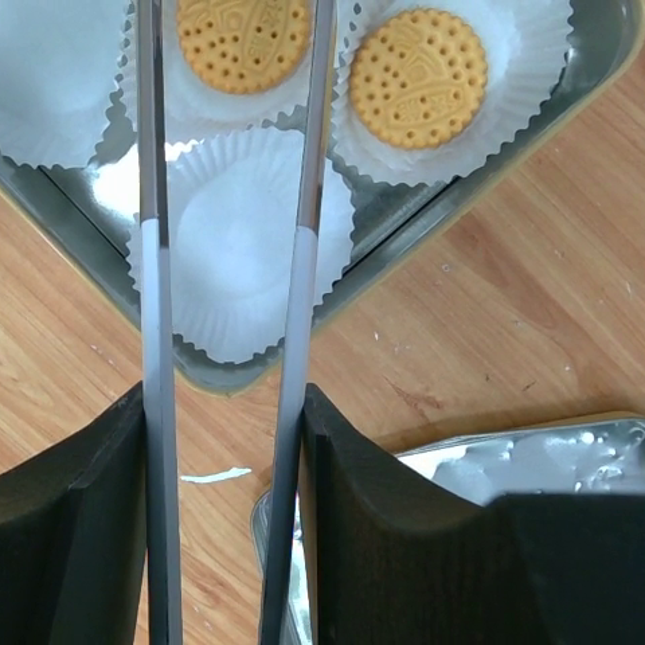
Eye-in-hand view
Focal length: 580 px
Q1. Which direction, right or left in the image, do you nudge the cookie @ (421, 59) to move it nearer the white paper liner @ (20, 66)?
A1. left

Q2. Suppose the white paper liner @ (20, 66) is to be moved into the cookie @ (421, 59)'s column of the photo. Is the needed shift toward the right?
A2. yes

